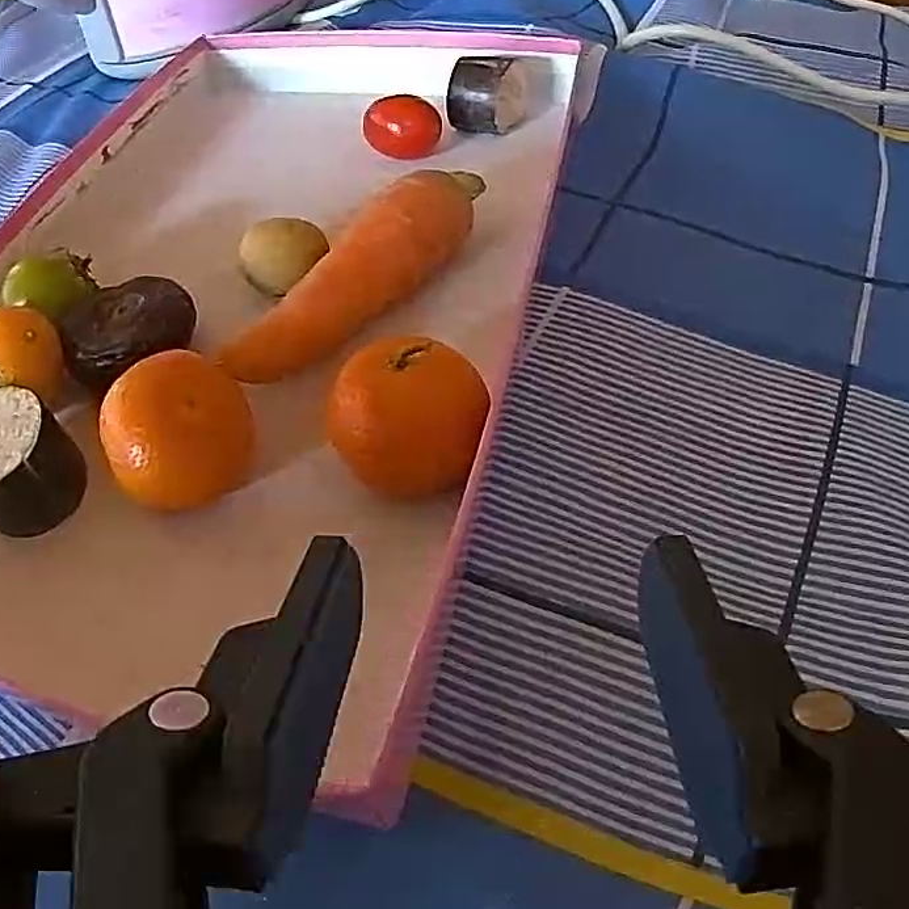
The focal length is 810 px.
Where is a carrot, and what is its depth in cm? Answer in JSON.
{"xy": [409, 226], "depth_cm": 24.4}
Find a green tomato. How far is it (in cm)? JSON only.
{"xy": [53, 285], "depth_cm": 22.7}
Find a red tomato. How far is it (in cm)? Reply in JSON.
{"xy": [402, 125], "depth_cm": 30.2}
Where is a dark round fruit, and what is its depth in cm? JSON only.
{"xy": [133, 320], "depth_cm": 21.9}
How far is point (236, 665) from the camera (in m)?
0.082
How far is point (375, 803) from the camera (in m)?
0.127
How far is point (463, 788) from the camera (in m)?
0.148
